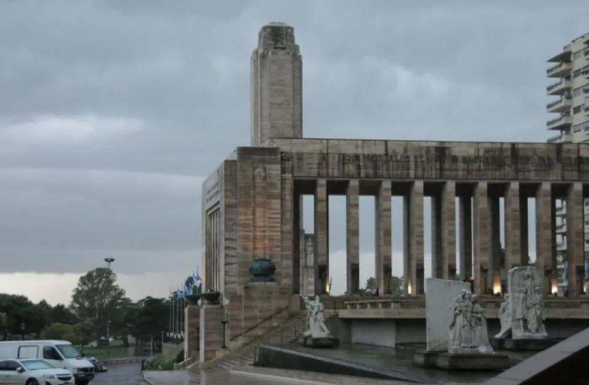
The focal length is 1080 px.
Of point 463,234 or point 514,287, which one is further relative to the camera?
point 463,234

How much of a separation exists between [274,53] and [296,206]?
11.3 m

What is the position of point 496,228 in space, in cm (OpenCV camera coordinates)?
(1287, 228, 6894)

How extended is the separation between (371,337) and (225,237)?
754 inches

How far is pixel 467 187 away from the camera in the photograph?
216 feet

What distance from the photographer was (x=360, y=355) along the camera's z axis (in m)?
35.2

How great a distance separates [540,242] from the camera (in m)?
63.9

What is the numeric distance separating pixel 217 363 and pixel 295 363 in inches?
616

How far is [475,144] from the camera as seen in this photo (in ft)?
210

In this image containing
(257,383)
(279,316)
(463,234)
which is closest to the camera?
(257,383)

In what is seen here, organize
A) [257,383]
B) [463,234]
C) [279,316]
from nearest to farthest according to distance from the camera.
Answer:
1. [257,383]
2. [279,316]
3. [463,234]

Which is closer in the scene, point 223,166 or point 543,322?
point 543,322

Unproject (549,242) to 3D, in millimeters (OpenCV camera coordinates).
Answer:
(15032, 2928, 63969)

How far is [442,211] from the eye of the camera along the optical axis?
6438 centimetres

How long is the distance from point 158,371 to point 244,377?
13307mm

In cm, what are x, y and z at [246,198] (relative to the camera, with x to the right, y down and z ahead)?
(-269, 35, 6088)

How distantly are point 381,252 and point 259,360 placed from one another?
22866 millimetres

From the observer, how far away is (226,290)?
61.7 m

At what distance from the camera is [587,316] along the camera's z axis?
40312 millimetres

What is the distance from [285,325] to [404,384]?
95.4ft

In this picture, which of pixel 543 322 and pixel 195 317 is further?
pixel 195 317

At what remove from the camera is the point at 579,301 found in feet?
161

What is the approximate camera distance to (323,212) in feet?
206
